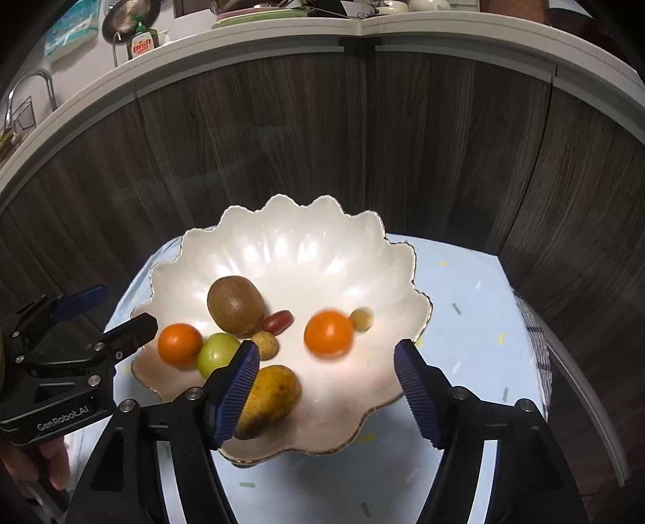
range to pixel x=219, y=195: 18.2 inches.
camera-to-pixel x=424, y=214 distance: 18.1 inches.
pixel x=249, y=365 observed depth: 3.8 inches.
line length pixel x=375, y=386 to pixel x=249, y=365: 4.5 inches.
pixel x=246, y=414 z-depth: 5.8 inches.
closer to viewer pixel x=375, y=386 vs pixel x=221, y=231: Pixel x=375, y=386.
